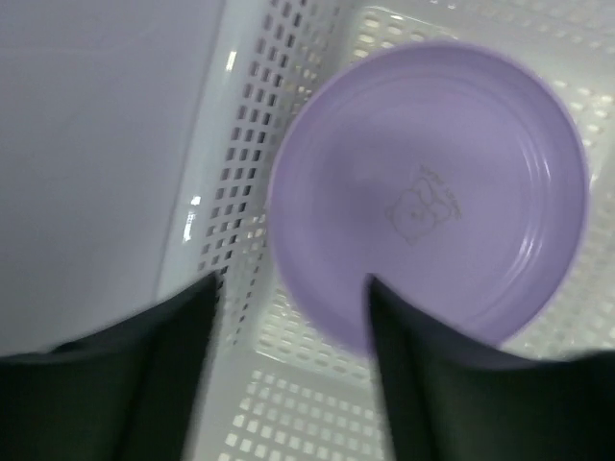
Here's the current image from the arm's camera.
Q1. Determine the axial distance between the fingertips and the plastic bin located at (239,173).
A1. 72 mm

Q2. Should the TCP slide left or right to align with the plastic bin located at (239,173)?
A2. left

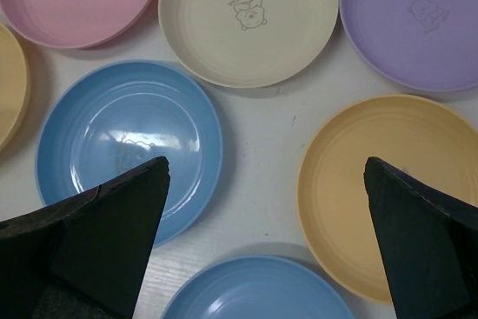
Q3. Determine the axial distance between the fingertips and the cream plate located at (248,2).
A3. 277 mm

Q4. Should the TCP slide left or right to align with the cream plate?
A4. left

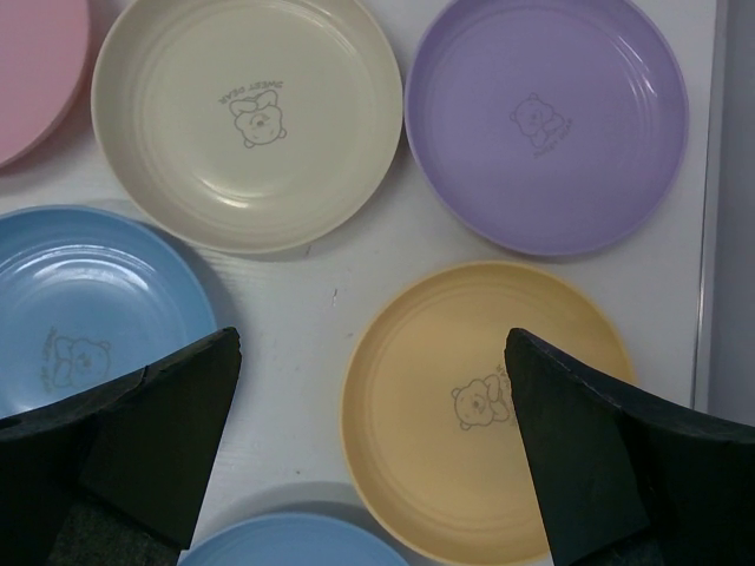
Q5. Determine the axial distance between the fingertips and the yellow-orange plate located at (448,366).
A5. 79 mm

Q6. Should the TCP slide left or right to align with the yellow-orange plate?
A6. right

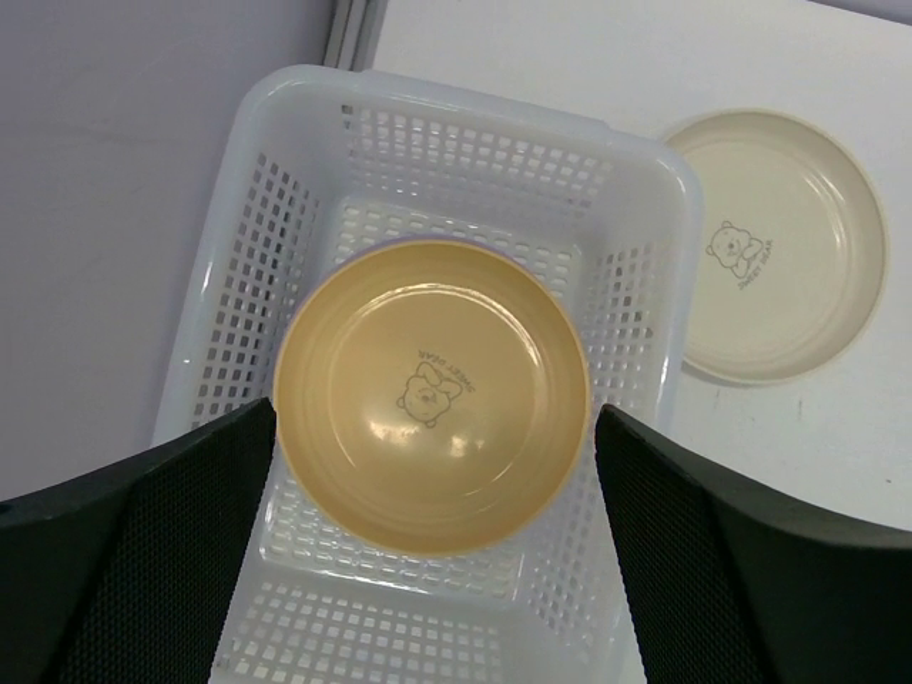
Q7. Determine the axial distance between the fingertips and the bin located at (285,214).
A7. 210 mm

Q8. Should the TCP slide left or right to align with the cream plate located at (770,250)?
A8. right

